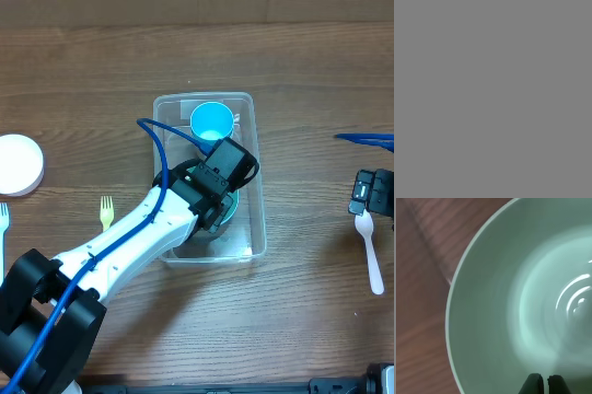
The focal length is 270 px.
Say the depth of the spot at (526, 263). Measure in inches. 5.8 in
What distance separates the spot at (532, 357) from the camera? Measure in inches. 6.1 in
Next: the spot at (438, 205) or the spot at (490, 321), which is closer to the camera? the spot at (490, 321)
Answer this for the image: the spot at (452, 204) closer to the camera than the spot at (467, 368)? nope
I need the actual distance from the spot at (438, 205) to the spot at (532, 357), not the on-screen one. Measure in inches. 4.5 in
